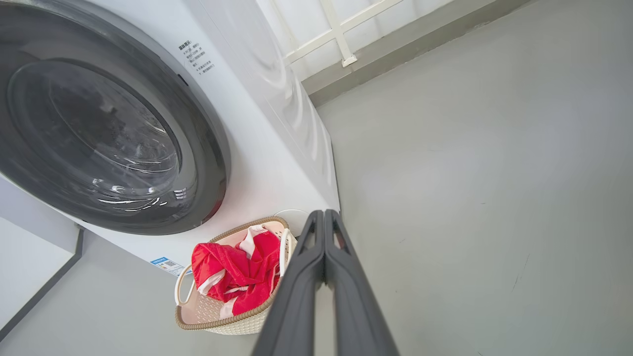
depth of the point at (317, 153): 65.6 cm
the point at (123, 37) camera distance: 30.7 cm
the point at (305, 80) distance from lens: 128.7 cm
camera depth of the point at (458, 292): 41.1 cm
